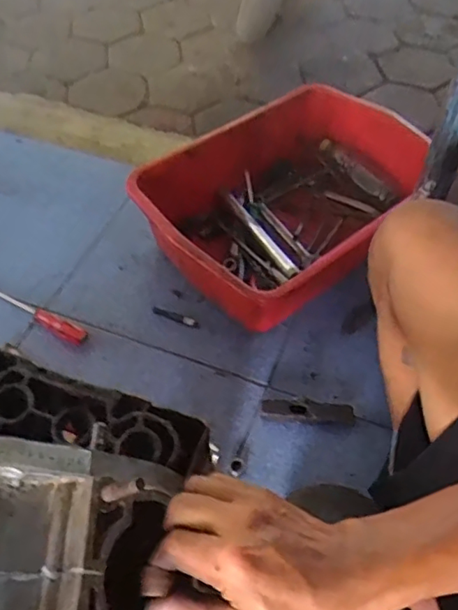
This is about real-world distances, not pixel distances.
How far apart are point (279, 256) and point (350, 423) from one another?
28.0cm

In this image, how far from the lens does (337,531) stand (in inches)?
12.95

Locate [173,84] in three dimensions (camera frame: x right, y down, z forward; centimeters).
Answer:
(-14.7, -58.5, 149.4)

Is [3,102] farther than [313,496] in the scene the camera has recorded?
Yes

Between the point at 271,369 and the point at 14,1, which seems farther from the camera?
the point at 14,1

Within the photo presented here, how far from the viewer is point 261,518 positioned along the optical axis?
0.310 metres

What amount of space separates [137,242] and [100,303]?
145 mm

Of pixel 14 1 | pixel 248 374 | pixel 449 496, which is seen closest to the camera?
pixel 449 496

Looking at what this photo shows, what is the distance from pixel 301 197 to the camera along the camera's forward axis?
1.080 m

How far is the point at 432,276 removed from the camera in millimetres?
498

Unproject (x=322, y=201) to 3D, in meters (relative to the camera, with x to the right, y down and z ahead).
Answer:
(0.179, -0.199, 1.081)

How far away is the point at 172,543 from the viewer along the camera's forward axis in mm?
318

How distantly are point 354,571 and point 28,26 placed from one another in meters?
1.610

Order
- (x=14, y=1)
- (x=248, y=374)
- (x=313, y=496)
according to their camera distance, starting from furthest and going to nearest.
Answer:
(x=14, y=1) > (x=248, y=374) > (x=313, y=496)

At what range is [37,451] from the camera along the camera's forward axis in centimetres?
33.2

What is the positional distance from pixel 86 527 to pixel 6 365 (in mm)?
287

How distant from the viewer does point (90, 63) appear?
1.493 m

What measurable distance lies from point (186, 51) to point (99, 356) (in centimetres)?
98.2

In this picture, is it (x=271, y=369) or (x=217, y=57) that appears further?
(x=217, y=57)

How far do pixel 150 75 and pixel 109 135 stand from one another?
306 mm

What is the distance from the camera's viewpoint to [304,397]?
2.707 feet

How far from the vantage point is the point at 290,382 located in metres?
0.854

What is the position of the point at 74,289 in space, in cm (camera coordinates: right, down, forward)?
(-26.6, -2.6, 95.7)
